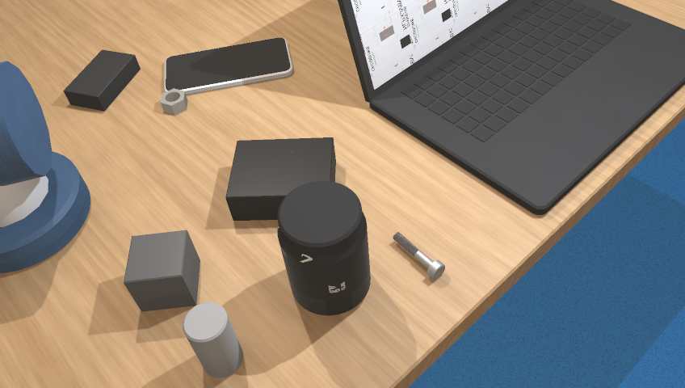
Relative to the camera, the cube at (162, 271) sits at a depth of 48 centimetres.
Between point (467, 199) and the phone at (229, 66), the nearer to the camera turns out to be point (467, 199).
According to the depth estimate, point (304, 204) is 45 centimetres from the camera.
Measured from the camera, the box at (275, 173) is 56 centimetres away.
